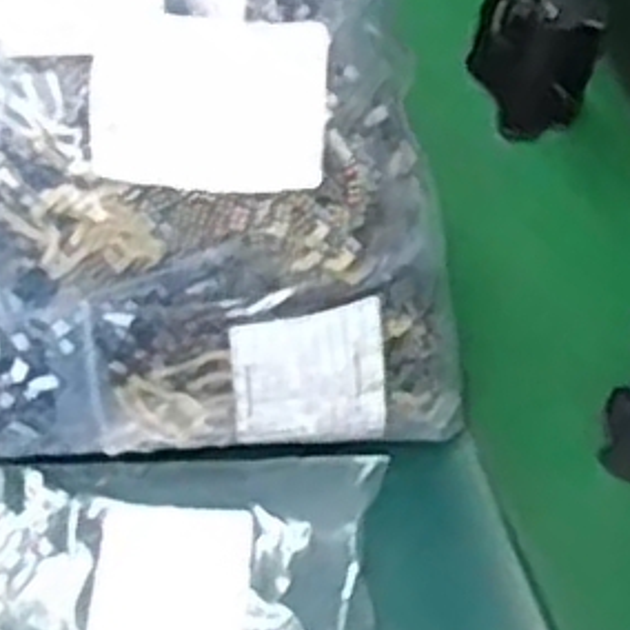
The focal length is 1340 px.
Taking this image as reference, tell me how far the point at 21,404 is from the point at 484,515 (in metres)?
0.160

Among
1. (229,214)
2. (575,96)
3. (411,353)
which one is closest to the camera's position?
(229,214)

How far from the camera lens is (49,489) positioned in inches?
18.60

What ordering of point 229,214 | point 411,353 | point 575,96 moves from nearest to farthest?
point 229,214, point 411,353, point 575,96

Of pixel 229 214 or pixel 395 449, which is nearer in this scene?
pixel 229 214

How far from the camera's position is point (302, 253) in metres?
0.413

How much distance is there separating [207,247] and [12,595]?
0.137 meters

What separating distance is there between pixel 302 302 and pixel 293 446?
0.216 ft

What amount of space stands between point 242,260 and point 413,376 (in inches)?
3.20

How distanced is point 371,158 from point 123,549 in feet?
0.515

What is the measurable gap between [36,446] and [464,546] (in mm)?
146

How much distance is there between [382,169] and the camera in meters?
0.432

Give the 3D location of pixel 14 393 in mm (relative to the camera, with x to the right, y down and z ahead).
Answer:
(-95, 24, 440)

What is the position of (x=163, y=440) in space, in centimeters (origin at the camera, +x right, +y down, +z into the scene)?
(-5.0, 4.1, 45.7)

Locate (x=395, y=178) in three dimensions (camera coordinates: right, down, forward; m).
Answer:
(0.027, -0.045, 0.441)

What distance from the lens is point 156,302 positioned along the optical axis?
16.27 inches

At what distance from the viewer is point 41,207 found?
0.412 metres

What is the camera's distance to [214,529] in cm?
46.8

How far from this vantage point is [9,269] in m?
0.424

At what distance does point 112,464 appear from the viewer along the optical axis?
1.541ft

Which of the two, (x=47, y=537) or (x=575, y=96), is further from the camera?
(x=575, y=96)

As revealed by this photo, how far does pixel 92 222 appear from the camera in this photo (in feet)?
1.346
